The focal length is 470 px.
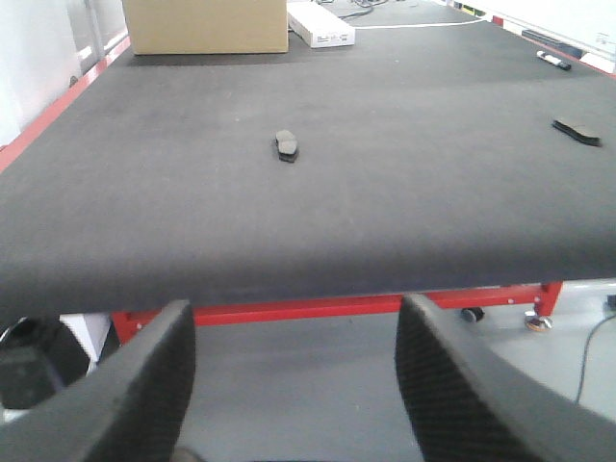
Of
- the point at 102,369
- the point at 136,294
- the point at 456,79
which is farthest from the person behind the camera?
the point at 456,79

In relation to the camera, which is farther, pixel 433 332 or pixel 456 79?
pixel 456 79

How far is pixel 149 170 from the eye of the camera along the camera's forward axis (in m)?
0.715

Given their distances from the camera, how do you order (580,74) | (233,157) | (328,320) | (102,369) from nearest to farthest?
1. (102,369)
2. (233,157)
3. (580,74)
4. (328,320)

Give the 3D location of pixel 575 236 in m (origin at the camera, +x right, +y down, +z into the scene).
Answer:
(0.330, 0.032, 0.572)

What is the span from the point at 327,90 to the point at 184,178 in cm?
45.8

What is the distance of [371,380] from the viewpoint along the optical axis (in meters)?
1.690

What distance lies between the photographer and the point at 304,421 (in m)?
1.550

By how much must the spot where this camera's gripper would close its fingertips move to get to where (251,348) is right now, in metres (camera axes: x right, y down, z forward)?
(-0.168, 0.481, 1.631)

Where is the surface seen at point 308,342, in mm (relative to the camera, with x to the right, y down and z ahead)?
(42, 508, 1828)

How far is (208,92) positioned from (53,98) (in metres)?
0.401

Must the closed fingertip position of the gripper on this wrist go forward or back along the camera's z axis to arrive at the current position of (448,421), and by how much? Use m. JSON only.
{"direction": "back", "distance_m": 0.030}

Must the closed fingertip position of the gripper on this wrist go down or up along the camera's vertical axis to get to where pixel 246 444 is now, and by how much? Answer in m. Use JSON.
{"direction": "down", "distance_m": 0.695}

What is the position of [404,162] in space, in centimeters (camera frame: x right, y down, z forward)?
(16.2, -7.2, 72.2)

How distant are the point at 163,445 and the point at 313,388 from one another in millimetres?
1667

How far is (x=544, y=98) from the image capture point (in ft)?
3.627

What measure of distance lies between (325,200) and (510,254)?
0.231 meters

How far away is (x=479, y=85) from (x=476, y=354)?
1.109 m

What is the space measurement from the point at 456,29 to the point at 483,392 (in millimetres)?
2332

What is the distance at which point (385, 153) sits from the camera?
0.749 meters

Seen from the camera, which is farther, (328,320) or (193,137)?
(328,320)

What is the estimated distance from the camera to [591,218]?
0.604 meters

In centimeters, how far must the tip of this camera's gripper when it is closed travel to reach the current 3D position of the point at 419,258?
44.1

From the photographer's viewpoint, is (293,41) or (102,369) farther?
(293,41)

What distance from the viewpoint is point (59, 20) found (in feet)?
4.383

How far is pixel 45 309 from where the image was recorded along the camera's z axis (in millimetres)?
517

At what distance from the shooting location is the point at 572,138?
2.759 feet
